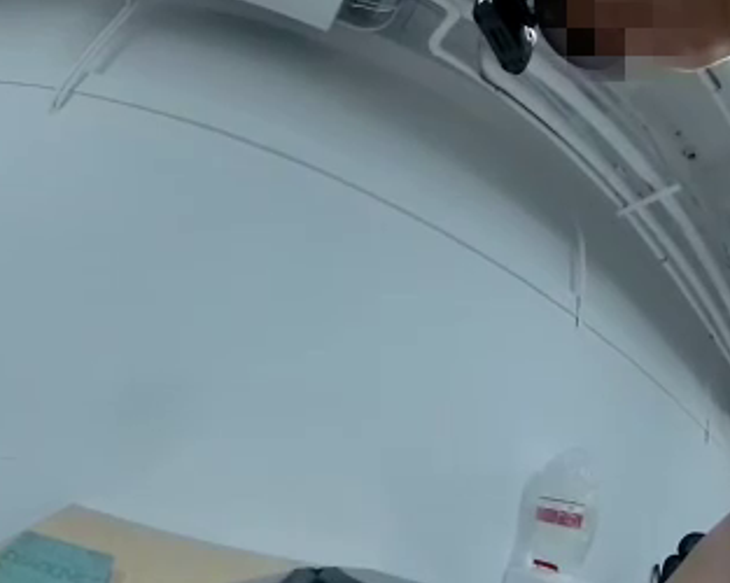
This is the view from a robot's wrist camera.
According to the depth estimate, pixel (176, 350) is 96 centimeters from the camera.
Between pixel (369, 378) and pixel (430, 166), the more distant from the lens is pixel (430, 166).
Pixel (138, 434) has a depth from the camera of 82 centimeters.
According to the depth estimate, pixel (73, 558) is 33 centimeters from the camera.
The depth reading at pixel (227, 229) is 120 centimeters.
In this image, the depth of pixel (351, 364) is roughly 119 centimeters.
